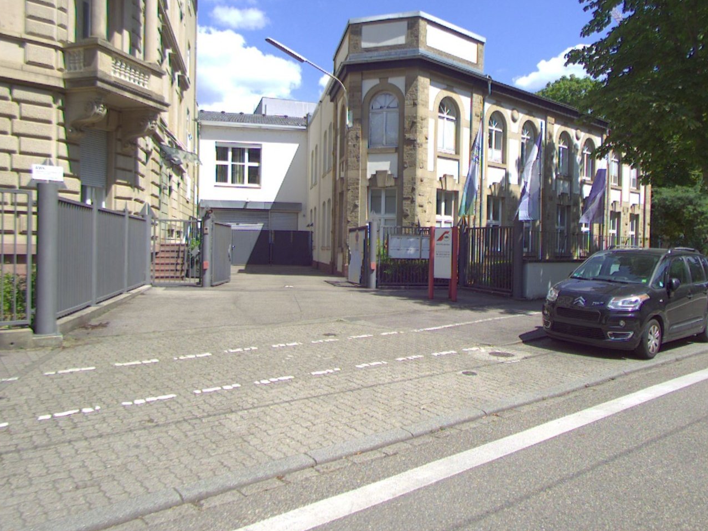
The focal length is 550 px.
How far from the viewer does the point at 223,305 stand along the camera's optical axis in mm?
11371

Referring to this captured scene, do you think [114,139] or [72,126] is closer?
[72,126]

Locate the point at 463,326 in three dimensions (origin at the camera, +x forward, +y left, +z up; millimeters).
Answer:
(9925, -1980, -1070)

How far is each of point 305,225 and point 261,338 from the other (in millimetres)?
28712

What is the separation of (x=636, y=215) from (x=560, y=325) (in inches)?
1071

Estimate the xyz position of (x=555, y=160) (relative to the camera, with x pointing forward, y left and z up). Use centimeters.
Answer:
(2591, -961, 484)

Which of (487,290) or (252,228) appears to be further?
(252,228)

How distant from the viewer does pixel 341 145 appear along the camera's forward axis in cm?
2348

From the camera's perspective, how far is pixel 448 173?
21.0 m

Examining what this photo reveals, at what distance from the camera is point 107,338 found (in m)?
7.95

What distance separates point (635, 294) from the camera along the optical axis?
26.7ft

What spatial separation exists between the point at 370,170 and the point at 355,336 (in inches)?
505

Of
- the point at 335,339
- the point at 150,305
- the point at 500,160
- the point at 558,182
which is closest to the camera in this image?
the point at 335,339

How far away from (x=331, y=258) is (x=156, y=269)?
9.01 metres

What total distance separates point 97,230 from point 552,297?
8240 mm

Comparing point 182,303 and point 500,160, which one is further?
point 500,160

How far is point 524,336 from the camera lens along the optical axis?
30.3 feet

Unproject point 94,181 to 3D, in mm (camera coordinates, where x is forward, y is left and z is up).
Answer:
(13907, 6515, 2023)

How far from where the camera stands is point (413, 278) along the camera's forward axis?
16795 millimetres

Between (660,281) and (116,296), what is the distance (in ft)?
33.3

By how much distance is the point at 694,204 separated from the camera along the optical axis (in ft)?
116

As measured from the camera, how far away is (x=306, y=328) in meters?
9.26

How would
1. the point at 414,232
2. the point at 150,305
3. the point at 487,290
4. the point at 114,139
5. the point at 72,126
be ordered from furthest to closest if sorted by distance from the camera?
1. the point at 414,232
2. the point at 487,290
3. the point at 114,139
4. the point at 72,126
5. the point at 150,305
